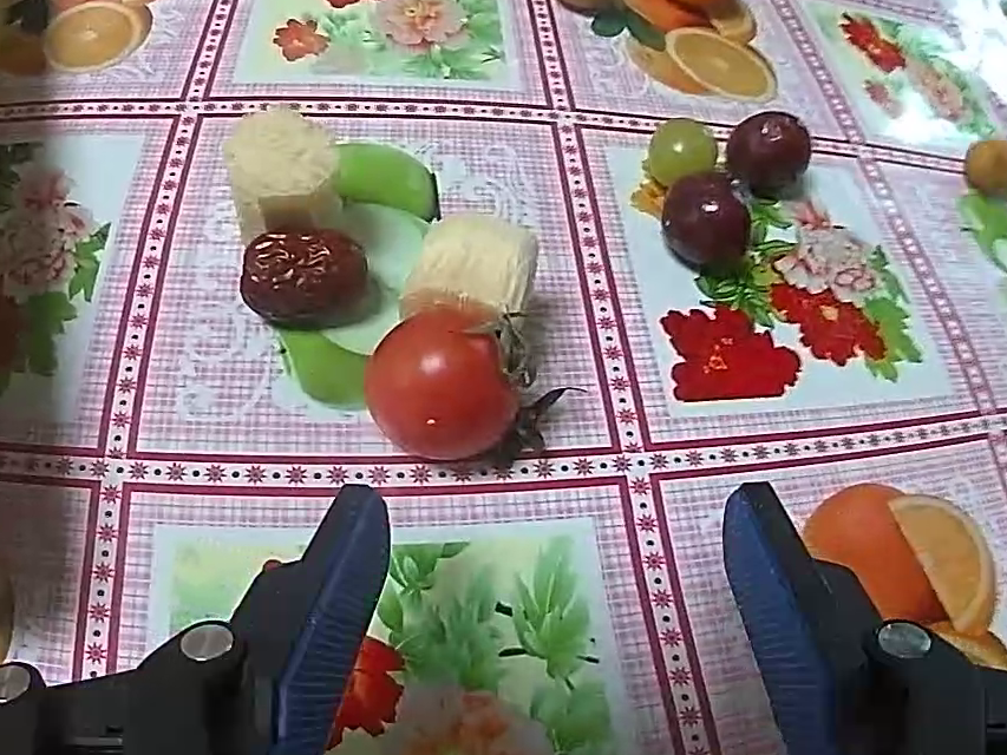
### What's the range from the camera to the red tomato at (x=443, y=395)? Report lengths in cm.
14.2 cm

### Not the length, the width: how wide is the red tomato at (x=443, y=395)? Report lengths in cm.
3.0 cm

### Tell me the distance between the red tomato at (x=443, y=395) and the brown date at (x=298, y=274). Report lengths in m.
0.051 m

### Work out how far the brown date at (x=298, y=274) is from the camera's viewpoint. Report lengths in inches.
6.5 in

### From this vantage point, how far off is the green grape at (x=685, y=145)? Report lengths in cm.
21.9 cm

